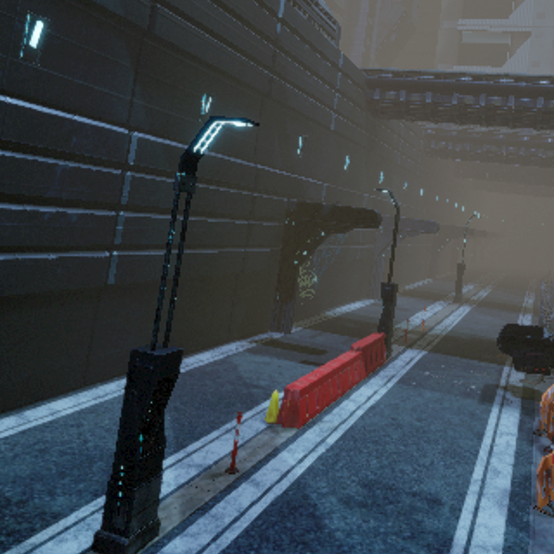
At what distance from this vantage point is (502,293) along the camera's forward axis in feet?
142

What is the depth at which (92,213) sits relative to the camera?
42.6ft

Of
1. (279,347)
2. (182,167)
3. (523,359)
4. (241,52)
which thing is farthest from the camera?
(279,347)

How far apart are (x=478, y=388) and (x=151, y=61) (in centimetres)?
1282

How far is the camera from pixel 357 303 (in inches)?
1200

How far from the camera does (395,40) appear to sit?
2423 inches

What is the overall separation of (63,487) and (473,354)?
15.3 m

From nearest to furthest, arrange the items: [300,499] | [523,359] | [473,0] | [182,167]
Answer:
[182,167], [300,499], [523,359], [473,0]

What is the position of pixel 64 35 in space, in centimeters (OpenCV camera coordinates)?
(-423, -494, 1149)

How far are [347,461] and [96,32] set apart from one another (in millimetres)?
10207

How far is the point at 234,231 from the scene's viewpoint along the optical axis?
1826cm

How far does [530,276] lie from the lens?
66.8m

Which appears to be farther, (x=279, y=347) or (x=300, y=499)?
(x=279, y=347)

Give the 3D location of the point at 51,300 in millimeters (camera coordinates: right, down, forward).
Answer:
(-4500, 313, 12876)

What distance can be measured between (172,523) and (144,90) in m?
9.41

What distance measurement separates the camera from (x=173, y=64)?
14.4 metres

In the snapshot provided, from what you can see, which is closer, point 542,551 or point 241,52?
point 542,551

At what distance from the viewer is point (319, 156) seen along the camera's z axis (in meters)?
23.7

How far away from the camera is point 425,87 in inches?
996

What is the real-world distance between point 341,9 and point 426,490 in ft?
196

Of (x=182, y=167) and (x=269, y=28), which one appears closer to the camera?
(x=182, y=167)

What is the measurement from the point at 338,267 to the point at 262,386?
13.6 m

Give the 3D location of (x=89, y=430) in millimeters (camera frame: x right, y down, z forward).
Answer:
(-3343, 2692, 12047)
